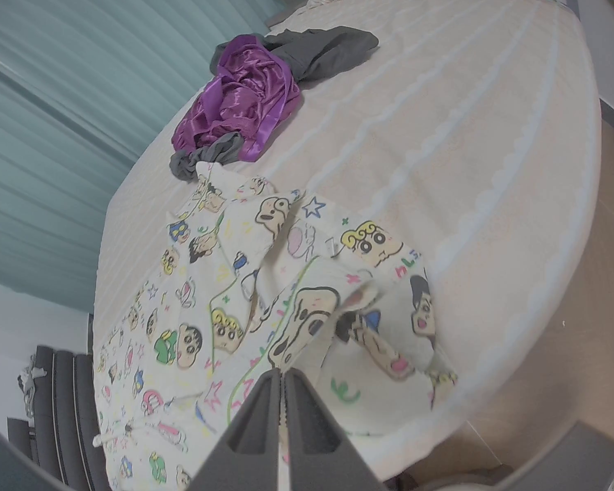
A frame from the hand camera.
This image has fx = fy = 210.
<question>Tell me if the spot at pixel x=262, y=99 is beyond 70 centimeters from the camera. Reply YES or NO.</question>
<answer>NO</answer>
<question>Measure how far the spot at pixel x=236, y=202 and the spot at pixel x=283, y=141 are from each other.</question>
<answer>It comes to 14.6 centimeters.</answer>
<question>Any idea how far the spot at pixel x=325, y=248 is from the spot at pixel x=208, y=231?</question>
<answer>They're about 17.5 centimeters apart.</answer>
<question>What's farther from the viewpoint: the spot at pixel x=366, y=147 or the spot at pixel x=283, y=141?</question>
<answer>the spot at pixel x=283, y=141</answer>
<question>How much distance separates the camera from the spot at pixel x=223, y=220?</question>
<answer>Roughly 21.3 centimeters from the viewpoint.</answer>
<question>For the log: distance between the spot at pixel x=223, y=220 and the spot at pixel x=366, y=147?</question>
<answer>Best guess: 17.6 centimeters.</answer>
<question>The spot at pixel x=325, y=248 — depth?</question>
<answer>I'd estimate 19.1 centimeters.</answer>
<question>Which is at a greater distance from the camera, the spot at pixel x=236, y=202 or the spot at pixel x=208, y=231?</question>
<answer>The spot at pixel x=208, y=231 sits farther back.</answer>
